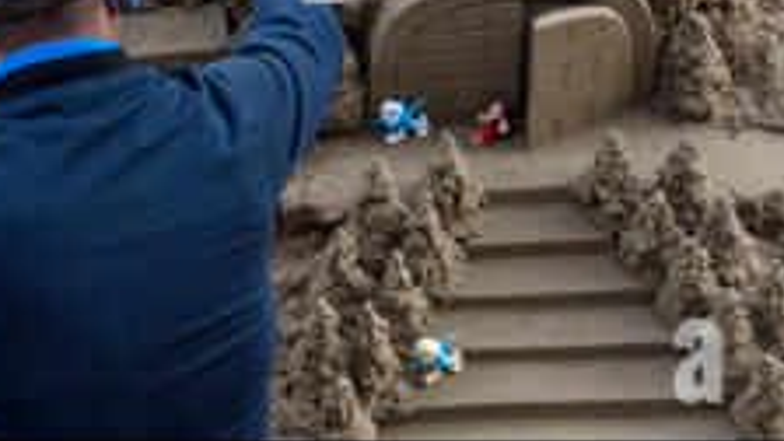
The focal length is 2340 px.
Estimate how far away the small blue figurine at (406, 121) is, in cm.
1065.6
